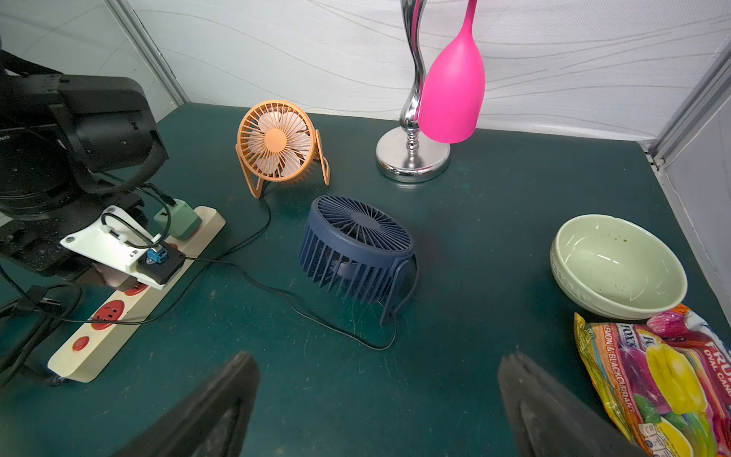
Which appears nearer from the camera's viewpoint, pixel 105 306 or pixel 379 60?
pixel 105 306

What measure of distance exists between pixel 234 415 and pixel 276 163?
40.0 centimetres

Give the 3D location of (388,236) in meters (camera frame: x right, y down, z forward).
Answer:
(0.017, 0.014, 0.293)

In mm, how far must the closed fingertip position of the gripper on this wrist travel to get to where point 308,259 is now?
195

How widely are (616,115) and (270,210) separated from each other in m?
0.662

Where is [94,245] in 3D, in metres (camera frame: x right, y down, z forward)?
(-0.275, 0.021, 0.251)

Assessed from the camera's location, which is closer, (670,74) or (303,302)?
(303,302)

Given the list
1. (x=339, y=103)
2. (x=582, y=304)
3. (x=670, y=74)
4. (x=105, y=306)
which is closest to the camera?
(x=582, y=304)

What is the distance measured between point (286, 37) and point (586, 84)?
60.1cm

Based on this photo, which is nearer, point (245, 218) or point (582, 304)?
point (582, 304)

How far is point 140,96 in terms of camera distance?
9.46 inches

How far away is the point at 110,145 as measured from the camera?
23.2 centimetres

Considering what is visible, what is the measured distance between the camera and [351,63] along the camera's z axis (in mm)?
560

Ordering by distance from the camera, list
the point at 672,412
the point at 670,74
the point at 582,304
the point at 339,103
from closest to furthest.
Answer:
the point at 672,412
the point at 582,304
the point at 670,74
the point at 339,103

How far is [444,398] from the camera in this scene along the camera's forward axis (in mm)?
272

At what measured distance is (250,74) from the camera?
65.3 cm

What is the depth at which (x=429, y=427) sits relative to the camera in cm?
25.9

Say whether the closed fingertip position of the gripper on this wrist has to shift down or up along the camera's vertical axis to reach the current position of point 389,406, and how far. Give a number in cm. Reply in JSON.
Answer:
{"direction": "down", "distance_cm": 13.1}

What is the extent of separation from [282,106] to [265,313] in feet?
1.001

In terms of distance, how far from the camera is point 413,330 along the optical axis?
1.040 feet

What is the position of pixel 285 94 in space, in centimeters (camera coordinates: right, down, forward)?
(-23.0, -31.2, 66.4)

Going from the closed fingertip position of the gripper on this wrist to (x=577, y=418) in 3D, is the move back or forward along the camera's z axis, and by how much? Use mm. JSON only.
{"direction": "back", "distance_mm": 32}

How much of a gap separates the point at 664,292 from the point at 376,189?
384 millimetres

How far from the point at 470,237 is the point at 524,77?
0.322 metres

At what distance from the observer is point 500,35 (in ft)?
1.484

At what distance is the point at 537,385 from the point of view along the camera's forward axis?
0.251 feet

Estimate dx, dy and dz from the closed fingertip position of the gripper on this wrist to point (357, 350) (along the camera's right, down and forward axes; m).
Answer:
(-0.021, 0.093, 0.213)
